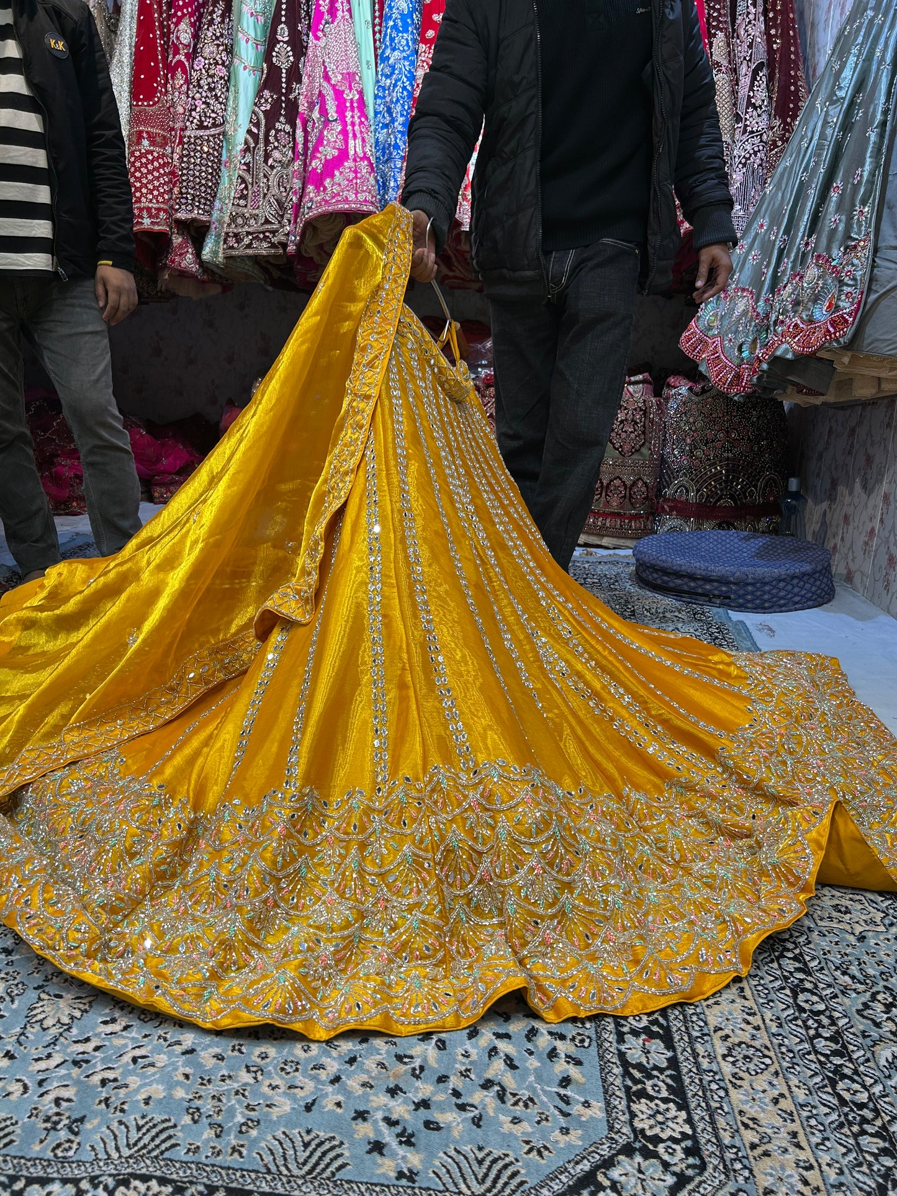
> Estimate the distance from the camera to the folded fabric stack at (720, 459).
3.77 m
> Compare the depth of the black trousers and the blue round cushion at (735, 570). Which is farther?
The blue round cushion
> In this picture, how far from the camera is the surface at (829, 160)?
2.84 m
